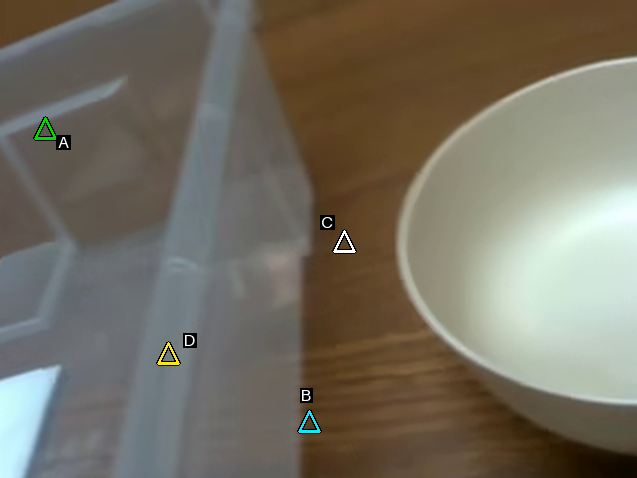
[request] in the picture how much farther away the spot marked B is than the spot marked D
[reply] My estimate is 13.2cm.
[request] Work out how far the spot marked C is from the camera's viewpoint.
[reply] Maybe 38.6cm.
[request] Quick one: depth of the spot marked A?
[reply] I'd estimate 42.7cm.
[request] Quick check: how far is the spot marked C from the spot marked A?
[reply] roughly 19.5cm
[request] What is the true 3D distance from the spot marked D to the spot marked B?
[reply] approx 14.5cm
